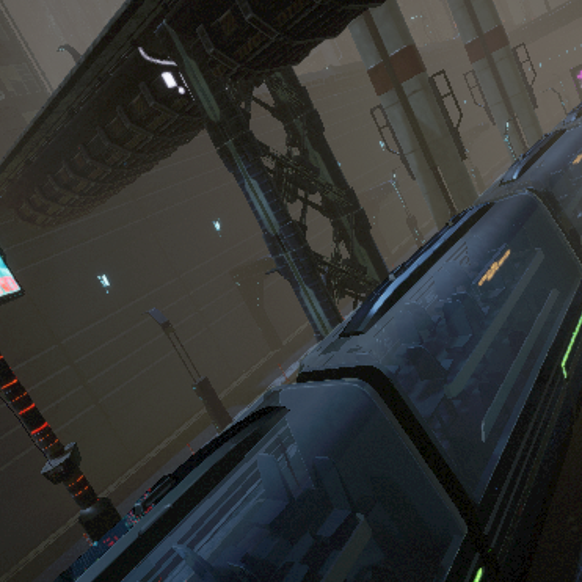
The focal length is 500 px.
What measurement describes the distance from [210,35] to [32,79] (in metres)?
29.0

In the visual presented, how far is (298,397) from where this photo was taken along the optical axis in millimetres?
7940

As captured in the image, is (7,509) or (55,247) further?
(55,247)

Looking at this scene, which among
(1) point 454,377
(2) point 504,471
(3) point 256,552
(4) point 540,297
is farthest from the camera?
(4) point 540,297

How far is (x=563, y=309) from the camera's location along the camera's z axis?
36.7ft

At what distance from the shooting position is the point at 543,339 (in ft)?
36.7

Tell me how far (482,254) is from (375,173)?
83.6 feet

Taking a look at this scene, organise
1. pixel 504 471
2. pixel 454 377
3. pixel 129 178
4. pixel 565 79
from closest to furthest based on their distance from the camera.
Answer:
pixel 504 471
pixel 454 377
pixel 129 178
pixel 565 79

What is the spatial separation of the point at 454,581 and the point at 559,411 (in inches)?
190

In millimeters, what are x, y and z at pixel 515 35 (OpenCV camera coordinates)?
(25679, -29246, 52810)

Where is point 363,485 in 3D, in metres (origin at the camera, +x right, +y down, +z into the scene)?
(1.18, 3.02, 7.96)

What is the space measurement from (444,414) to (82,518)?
708cm

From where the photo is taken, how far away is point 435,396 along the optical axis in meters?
8.49

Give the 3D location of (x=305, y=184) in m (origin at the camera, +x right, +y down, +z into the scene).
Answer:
(0.44, -2.77, 12.81)

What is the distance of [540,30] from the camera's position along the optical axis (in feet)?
168

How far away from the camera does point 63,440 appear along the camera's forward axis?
68.4ft

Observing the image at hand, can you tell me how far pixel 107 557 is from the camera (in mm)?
5226

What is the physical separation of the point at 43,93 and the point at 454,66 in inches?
1480

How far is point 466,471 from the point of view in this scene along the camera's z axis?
904 cm

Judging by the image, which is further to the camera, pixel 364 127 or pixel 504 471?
pixel 364 127

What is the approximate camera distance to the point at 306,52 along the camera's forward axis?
11888 mm

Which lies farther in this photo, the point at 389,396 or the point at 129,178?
the point at 129,178

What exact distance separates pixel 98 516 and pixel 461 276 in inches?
351
